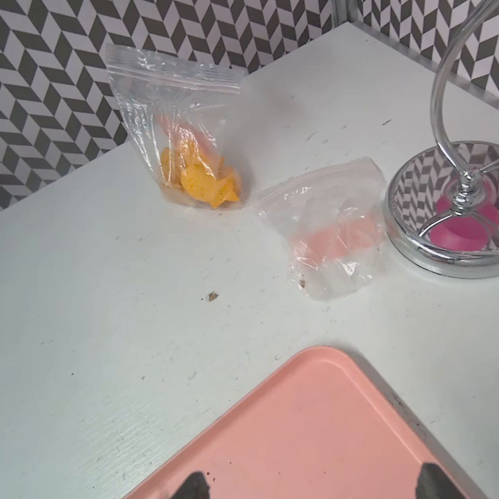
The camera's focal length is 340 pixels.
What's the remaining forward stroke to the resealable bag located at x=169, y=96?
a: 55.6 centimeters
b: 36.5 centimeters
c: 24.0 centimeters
b
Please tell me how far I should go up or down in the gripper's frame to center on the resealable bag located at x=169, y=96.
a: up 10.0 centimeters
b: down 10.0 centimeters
a
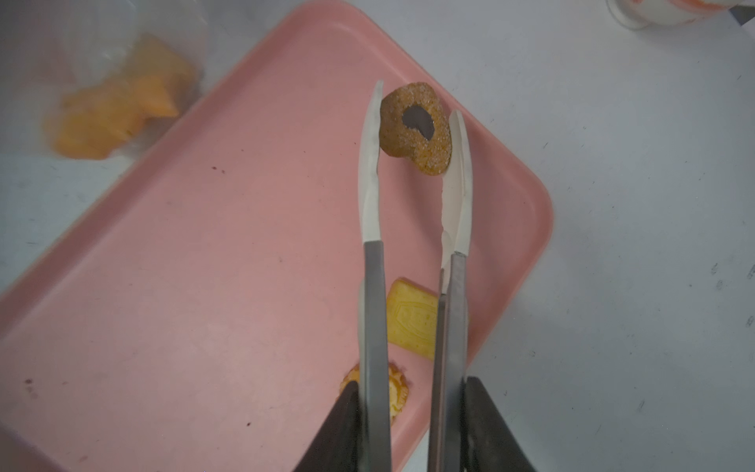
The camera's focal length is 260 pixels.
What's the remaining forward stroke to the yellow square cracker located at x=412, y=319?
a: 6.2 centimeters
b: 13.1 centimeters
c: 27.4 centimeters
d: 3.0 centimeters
a
